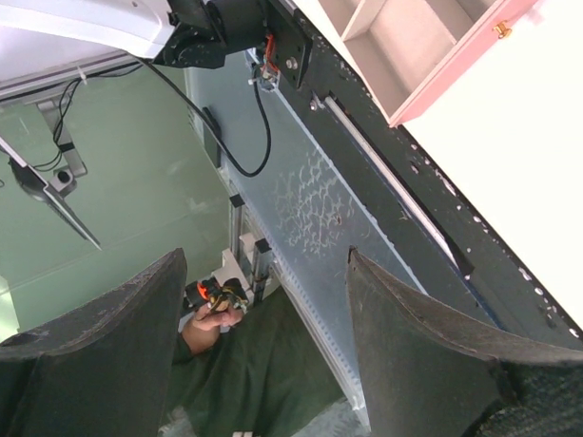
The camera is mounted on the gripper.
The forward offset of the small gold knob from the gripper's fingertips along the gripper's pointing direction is 14.4 centimetres.
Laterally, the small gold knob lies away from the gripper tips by 13.6 centimetres right.
